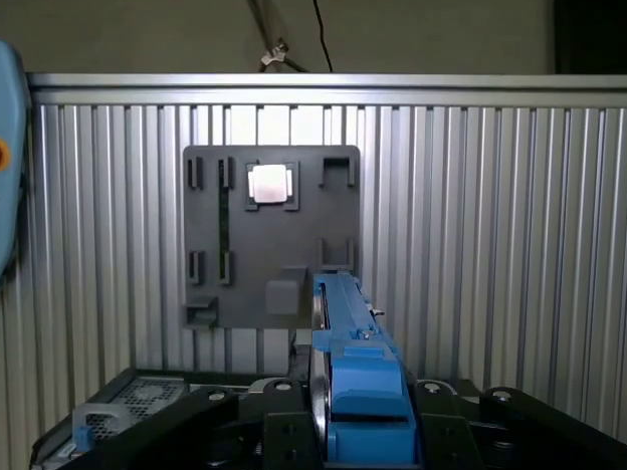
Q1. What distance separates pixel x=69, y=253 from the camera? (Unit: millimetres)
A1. 476 millimetres

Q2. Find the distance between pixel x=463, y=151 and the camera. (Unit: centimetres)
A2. 47 centimetres

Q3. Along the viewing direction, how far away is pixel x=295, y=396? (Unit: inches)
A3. 4 inches

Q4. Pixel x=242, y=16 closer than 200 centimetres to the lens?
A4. yes

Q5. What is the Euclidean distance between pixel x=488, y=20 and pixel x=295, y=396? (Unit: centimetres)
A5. 144 centimetres

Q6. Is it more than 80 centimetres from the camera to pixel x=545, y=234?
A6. no

